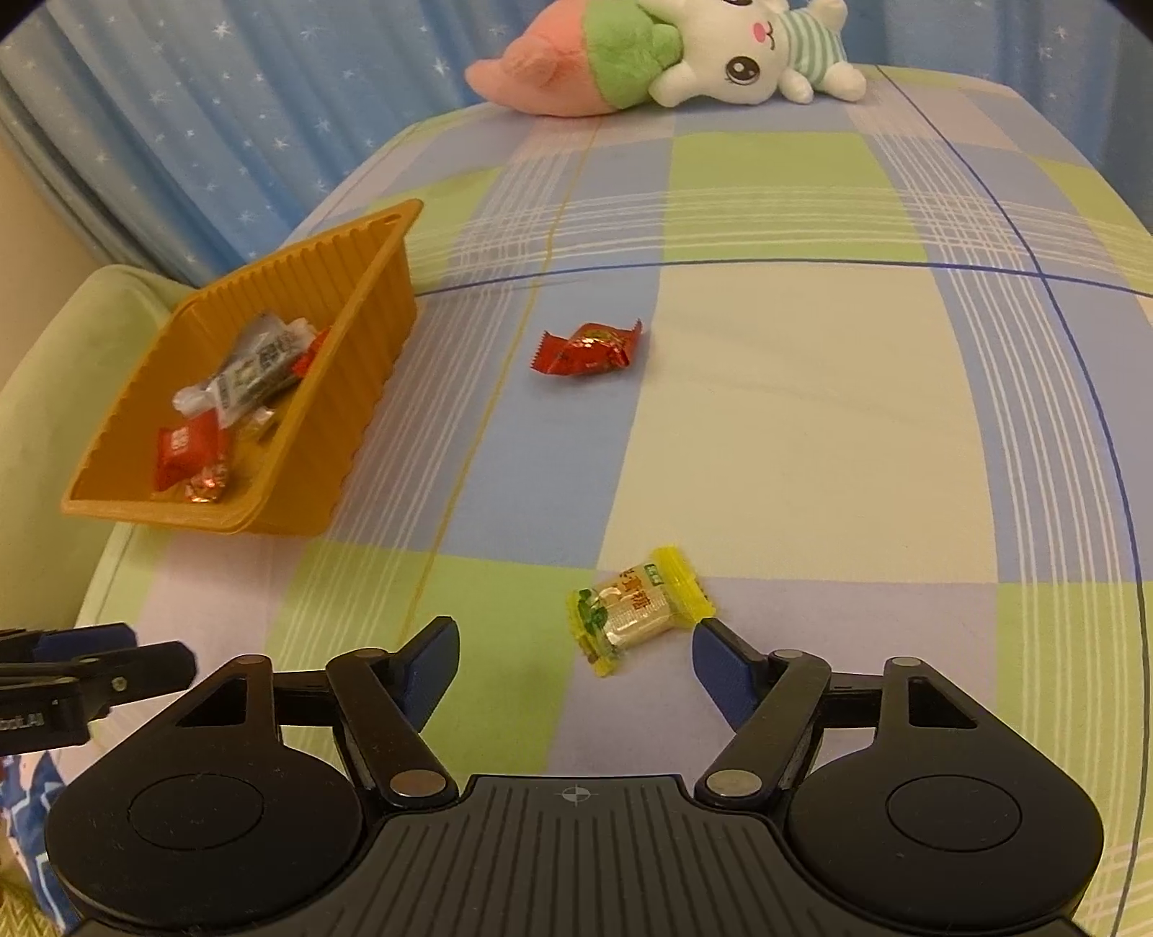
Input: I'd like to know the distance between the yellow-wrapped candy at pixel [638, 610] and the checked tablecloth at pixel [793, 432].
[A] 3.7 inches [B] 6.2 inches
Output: [A]
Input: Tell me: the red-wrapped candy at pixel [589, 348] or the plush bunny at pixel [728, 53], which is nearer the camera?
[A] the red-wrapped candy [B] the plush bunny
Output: [A]
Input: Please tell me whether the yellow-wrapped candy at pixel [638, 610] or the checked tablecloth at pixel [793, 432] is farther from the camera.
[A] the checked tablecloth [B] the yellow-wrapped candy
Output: [A]
